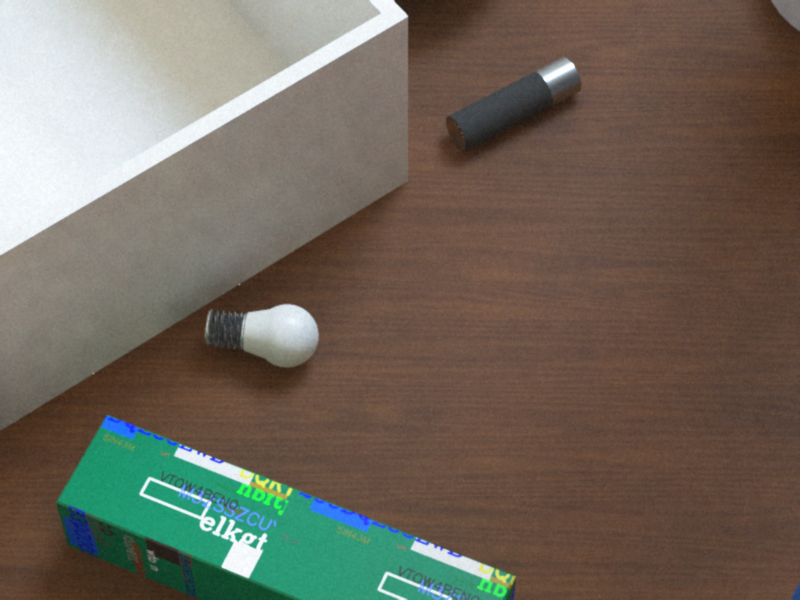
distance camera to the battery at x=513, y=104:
1085 mm
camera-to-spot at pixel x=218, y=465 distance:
958 mm
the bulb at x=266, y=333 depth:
1011 mm
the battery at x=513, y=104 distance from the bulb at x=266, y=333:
170 mm
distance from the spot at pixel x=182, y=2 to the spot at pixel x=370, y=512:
291 mm
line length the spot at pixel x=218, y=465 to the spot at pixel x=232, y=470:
6 mm
